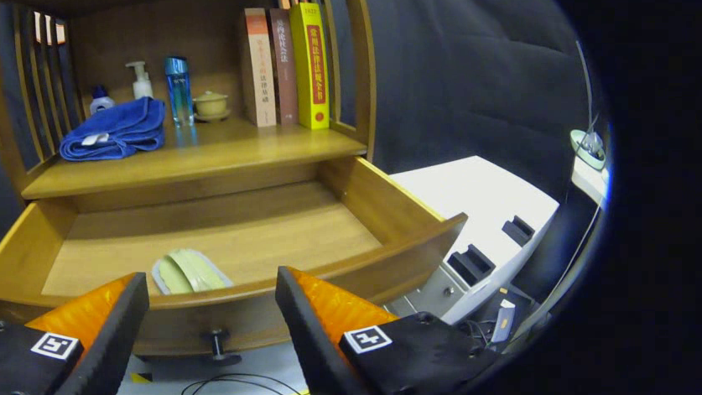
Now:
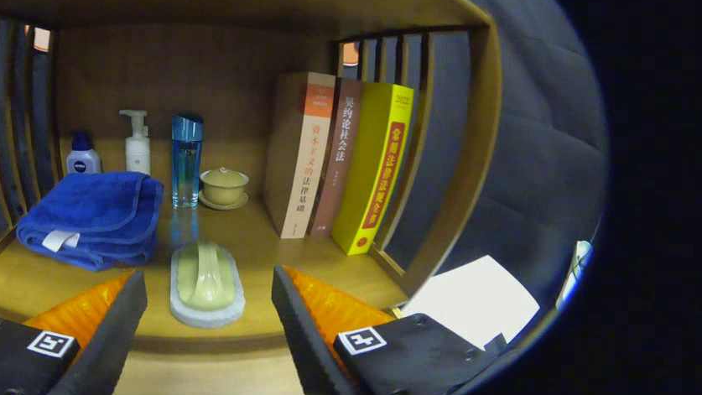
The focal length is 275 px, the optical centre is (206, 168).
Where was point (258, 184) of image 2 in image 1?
[239, 103]
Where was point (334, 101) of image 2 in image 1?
[267, 23]
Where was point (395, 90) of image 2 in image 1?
[302, 5]
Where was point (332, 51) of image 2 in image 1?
[272, 0]
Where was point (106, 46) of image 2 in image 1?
[107, 24]
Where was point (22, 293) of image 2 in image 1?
[65, 183]
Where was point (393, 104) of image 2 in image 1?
[304, 14]
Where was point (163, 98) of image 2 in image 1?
[155, 53]
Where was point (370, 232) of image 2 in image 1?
[323, 108]
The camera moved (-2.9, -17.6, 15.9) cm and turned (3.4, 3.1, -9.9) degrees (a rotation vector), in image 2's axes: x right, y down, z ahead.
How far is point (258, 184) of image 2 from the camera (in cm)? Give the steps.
In image 1: (239, 103)
Lens distortion: too large to triangulate
Estimated depth ≈ 57.8 cm
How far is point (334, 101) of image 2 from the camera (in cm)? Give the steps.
In image 1: (267, 23)
Lens distortion: too large to triangulate
Estimated depth ≈ 35.6 cm
